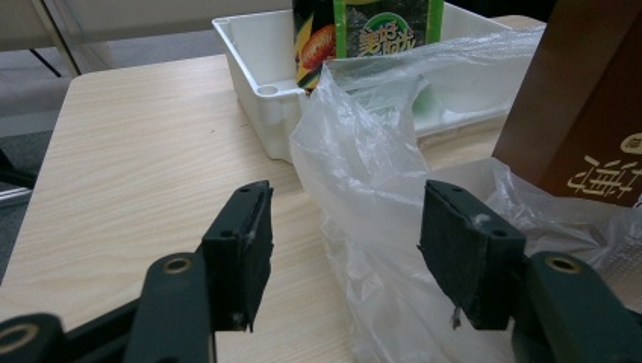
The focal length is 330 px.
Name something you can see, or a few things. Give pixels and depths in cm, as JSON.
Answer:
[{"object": "green packet", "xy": [386, 26], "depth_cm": 32.3}, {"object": "plastic bag", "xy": [364, 152], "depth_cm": 17.4}, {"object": "tray", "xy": [264, 68], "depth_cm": 40.7}, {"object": "carton", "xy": [583, 114], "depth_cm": 10.8}]

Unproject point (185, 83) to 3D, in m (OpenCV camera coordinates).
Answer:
(-0.174, -0.126, 0.421)

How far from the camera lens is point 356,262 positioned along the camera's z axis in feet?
0.672

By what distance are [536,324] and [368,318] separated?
0.429 feet

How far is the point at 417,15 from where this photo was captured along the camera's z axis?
1.047 ft

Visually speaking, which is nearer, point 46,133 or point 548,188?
point 548,188

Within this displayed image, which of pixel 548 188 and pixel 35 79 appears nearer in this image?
pixel 548 188

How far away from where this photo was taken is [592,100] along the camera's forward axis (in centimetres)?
10.4

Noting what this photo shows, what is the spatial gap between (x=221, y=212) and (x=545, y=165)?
0.119m

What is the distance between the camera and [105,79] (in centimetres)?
42.5

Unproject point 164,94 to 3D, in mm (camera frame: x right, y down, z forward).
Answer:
(-191, -107, 400)

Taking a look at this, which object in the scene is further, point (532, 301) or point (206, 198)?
point (206, 198)

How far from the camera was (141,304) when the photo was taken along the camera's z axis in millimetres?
57

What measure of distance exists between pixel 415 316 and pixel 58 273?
0.753 feet

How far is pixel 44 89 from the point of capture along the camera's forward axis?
163.7 centimetres

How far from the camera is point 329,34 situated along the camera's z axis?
13.27 inches

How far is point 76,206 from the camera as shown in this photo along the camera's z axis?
10.29 inches

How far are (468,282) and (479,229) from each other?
0.52 inches
